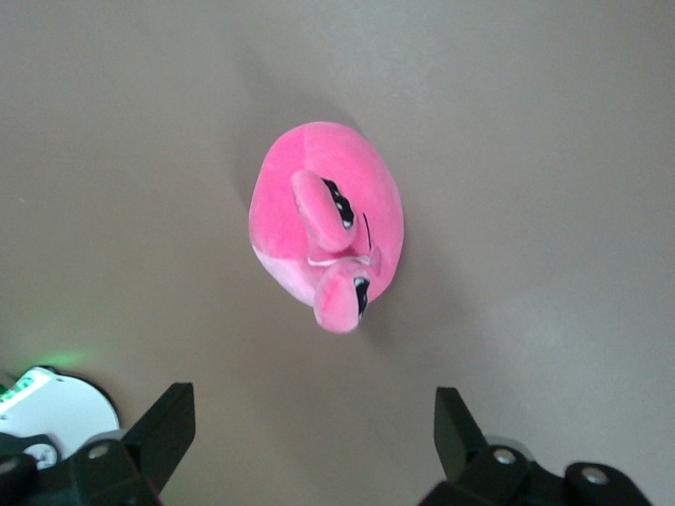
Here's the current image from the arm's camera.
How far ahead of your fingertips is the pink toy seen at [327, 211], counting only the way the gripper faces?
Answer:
11.4 cm
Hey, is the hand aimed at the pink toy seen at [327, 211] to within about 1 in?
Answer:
no
